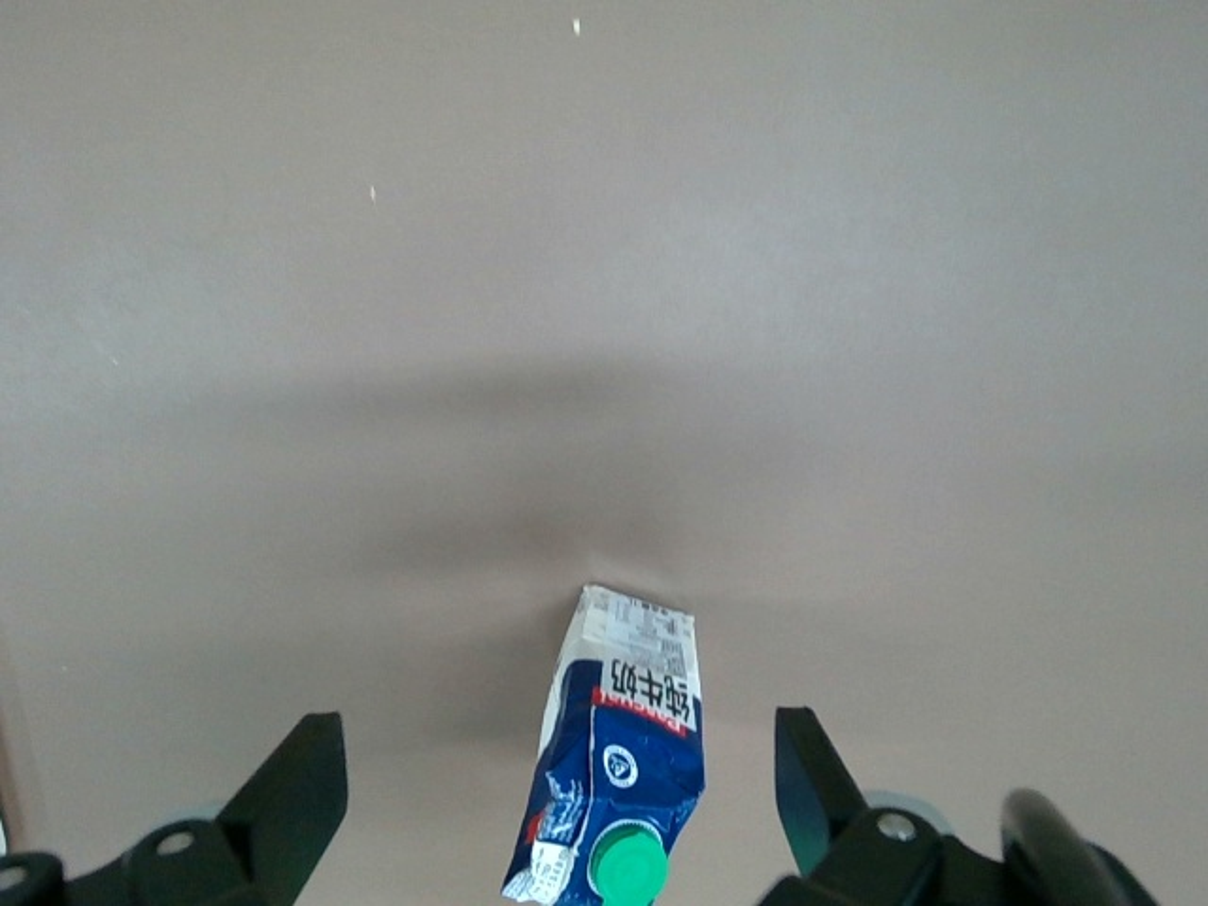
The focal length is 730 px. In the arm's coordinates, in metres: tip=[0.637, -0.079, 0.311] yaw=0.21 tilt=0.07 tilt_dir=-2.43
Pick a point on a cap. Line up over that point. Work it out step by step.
Cap: at (627, 869)
Going straight down, the gripper lands at: (619, 474)
Gap right in the picture: about 0.011 m
Gap up in the picture: about -0.130 m
Picture right, in the arm's axes = (cos(yaw), sin(yaw)) = (cos(0.21), sin(0.21)) = (0.978, 0.208)
Picture up, in the arm's axes = (-sin(yaw), cos(yaw)) = (-0.208, 0.978)
Move = gap right * picture right + gap up * picture up = 0.011 * (0.978, 0.208) + (-0.130) * (-0.208, 0.978) = (0.038, -0.125) m
Goal = tip + move = (0.637, -0.079) + (0.038, -0.125) = (0.675, -0.204) m
Distance to move = sqrt(0.038^2 + (-0.125)^2) = 0.131 m
Lined up before the move (within 0.02 m)? 0.131 >= 0.02, so no
